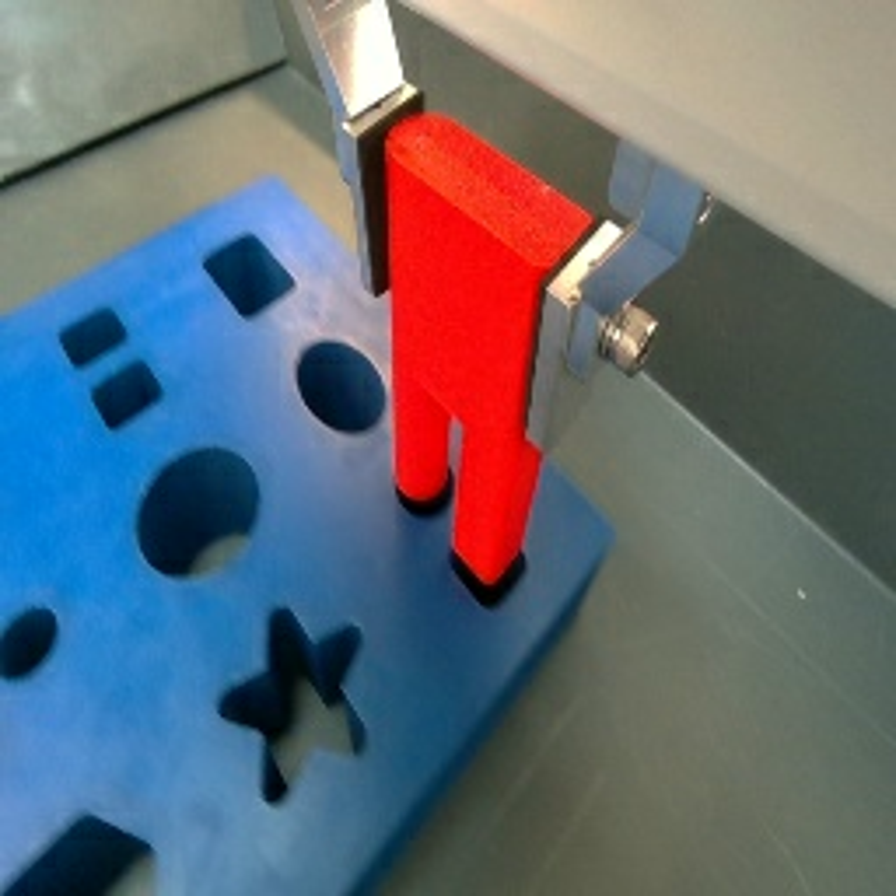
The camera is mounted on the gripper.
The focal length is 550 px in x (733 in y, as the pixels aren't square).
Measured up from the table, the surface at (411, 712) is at 4.9 cm.
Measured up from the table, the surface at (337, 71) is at 16.2 cm.
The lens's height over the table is 22.1 cm.
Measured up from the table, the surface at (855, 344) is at 6.8 cm.
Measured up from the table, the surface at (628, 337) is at 14.9 cm.
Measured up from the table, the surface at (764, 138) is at 19.0 cm.
